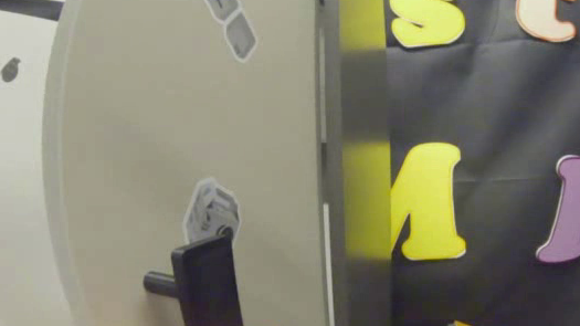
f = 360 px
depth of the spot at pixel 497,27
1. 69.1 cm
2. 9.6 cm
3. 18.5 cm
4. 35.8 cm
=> 1
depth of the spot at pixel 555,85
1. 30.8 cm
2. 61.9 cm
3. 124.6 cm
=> 2
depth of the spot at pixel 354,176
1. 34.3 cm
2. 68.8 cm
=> 1
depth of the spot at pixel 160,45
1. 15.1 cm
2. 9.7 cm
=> 1
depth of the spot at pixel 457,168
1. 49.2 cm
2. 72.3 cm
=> 2
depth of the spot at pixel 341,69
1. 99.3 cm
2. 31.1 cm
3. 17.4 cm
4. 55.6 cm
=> 2
